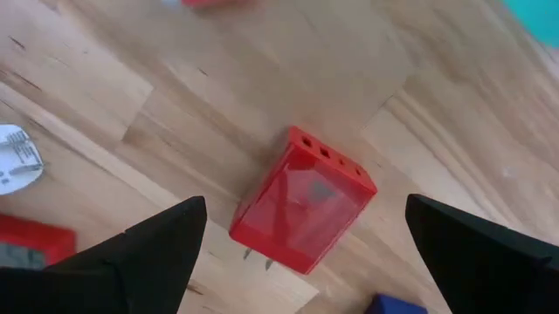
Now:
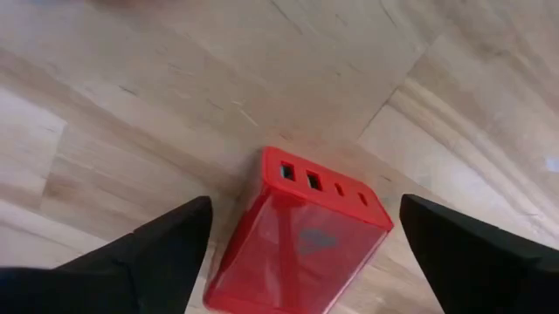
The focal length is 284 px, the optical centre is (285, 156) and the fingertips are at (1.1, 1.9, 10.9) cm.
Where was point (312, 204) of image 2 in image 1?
[320, 162]
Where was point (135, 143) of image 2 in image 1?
[198, 110]
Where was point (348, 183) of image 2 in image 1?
[348, 161]
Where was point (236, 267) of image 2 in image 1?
[255, 209]
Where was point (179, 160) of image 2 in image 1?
[226, 128]
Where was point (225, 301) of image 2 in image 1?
[244, 235]
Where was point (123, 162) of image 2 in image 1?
[186, 123]
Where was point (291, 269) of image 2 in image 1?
[296, 213]
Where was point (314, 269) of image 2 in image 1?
[316, 214]
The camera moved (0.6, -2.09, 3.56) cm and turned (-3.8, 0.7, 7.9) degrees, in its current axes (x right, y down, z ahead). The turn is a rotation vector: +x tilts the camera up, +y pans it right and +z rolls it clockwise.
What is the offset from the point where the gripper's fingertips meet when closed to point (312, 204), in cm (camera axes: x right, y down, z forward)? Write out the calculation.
In image 1: (320, 162)
Lens distortion: small
With the camera's turn undone = (320, 162) rotated by (3.8, -0.7, -7.9) degrees = (316, 139)
Shift in y = 139 − 204 = -65 px
Pixels from centre = 139 − 156 = -17 px
Depth = (focal length × move down − pixels from centre × move ahead) ÷ shift = (284 × (-2.09) − (-17) × 3.56) ÷ (-65) = (-593.56 − (-60.52)) ÷ (-65) = -533.04 ÷ (-65) = 8.2 cm
Right of the camera = (x − centre x) × depth ÷ focal length = (312 − 285) × 8.2 ÷ 284 = 0.8 cm
Down from the camera = (y − centre y) × depth ÷ focal length = (204 − 156) × 8.2 ÷ 284 = 1.4 cm
From the fingertips = (right, down, depth) − fingertips = (0.8, 1.4, 8.2) − (1.1, 1.9, 10.9) = (-0.3, -0.5, -2.7) cm
Would the fingertips close on that exact spot? maybe
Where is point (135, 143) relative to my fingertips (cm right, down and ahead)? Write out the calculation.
In image 1: (198, 110)
Lens distortion: small
With the camera's turn undone = (198, 110) rotated by (3.8, -0.7, -7.9) degrees = (186, 103)
Shift in x = 186 − 135 = 51 px
Pixels from centre = 186 − 285 = -99 px
Depth = (focal length × move right − pixels from centre × move ahead) ÷ shift = (284 × 0.6 − (-99) × 3.56) ÷ 51 = (170.4 − (-352.44)) ÷ 51 = 522.84 ÷ 51 = 10.3 cm
Right of the camera = (x − centre x) × depth ÷ focal length = (135 − 285) × 10.3 ÷ 284 = -5.4 cm
Down from the camera = (y − centre y) × depth ÷ focal length = (143 − 156) × 10.3 ÷ 284 = -0.5 cm
From the fingertips = (right, down, depth) − fingertips = (-5.4, -0.5, 10.3) − (1.1, 1.9, 10.9) = (-6.5, -2.4, -0.6) cm
Would the fingertips close on that exact spot? no
